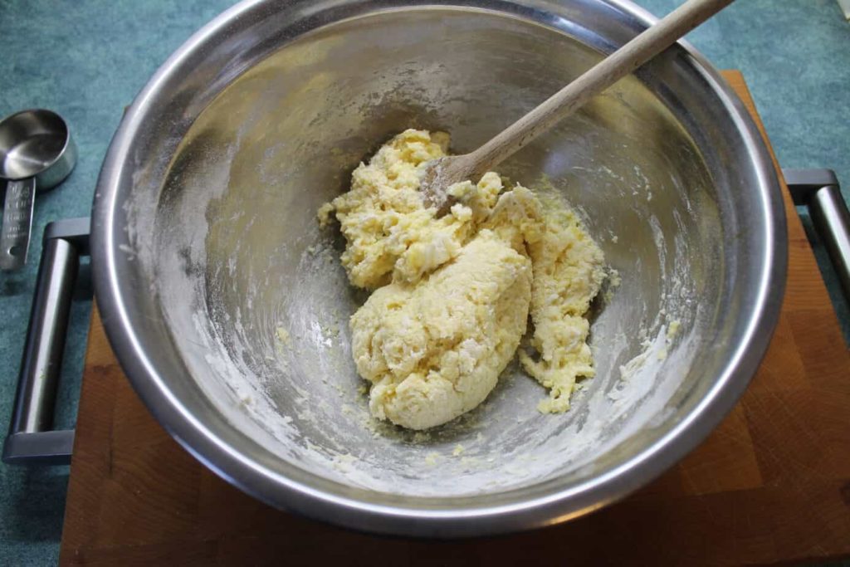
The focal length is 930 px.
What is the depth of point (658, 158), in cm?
51.0
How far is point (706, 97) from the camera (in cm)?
47.2
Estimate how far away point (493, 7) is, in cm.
51.6
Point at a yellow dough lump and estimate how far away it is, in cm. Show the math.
Pixel: (459, 285)
Edges: (354, 171), (569, 405)
Size in the image = √((569 − 354)² + (405 − 171)²) = 318 px
Physical size ≈ 18.0 cm
Distance = focal length × physical size / size in the image = 930 × 18.0 / 318 = 52.6 cm
